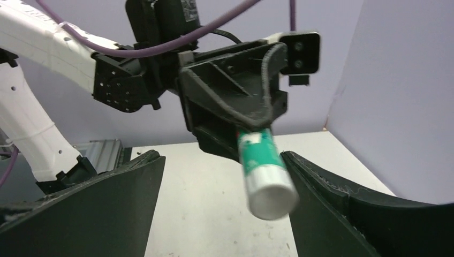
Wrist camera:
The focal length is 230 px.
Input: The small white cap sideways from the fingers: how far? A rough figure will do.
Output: 2 cm right to line up with the small white cap.
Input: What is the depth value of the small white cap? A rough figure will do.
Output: It's 9 cm away.
